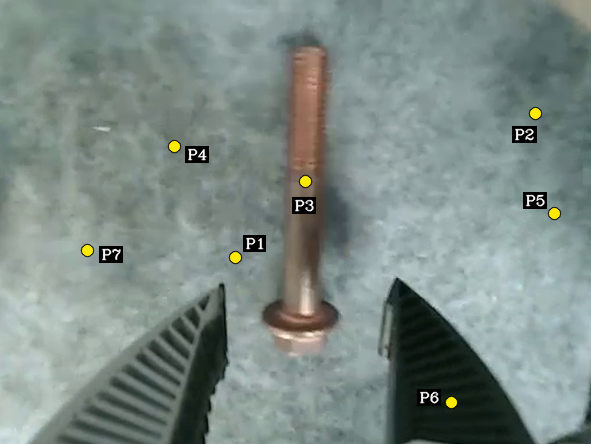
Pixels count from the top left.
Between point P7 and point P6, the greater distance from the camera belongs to point P7.
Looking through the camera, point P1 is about 5.7 inches away.
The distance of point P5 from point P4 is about 4.0 inches.
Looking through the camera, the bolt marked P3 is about 5.2 inches away.
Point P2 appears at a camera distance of 5.3 inches.
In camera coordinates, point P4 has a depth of 5.1 inches.
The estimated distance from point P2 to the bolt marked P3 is 2.3 inches.
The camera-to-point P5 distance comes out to 5.7 inches.
